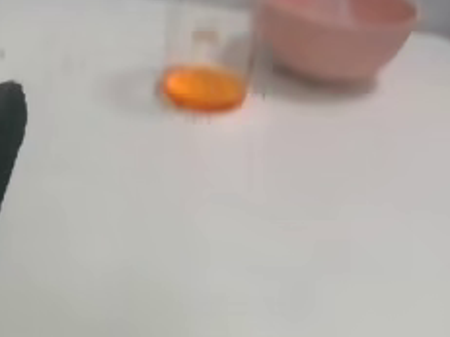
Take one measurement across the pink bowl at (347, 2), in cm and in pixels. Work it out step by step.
True size: about 12.5 cm
Opposite edges: (259, 8), (403, 44)
Size in pixels = sqrt((403 - 259)^2 + (44 - 8)^2) = 148 px
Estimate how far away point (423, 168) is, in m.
0.479
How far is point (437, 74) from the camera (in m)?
0.634
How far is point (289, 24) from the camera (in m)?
0.531
